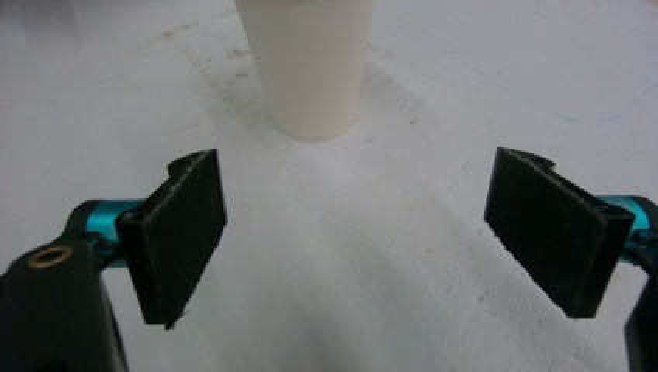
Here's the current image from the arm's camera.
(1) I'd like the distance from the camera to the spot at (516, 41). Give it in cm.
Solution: 26.5 cm
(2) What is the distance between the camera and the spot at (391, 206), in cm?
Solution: 17.2 cm
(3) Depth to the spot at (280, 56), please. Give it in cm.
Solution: 15.4 cm
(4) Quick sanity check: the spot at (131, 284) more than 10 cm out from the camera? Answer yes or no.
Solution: Yes
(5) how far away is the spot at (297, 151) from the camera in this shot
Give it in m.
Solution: 0.197 m
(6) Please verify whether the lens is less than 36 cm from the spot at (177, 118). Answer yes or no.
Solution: Yes
